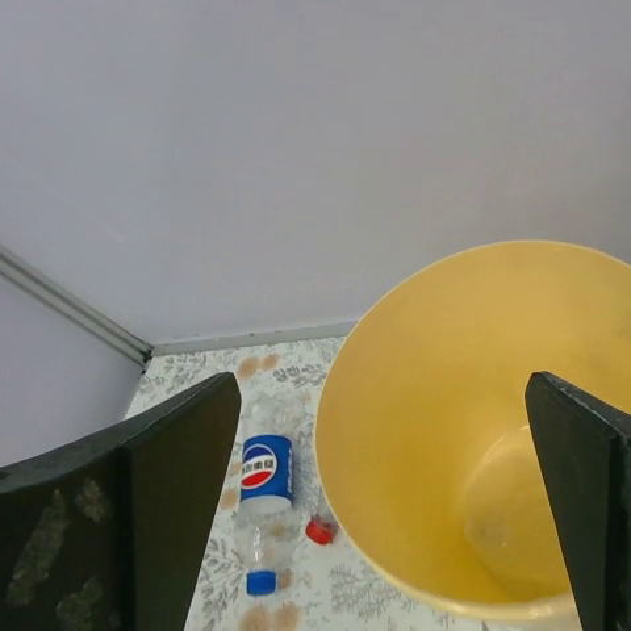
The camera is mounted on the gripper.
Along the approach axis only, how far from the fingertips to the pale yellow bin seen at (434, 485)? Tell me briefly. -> 106 mm along the approach axis.
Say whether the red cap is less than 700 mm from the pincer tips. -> Yes
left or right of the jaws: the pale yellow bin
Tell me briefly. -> Right!
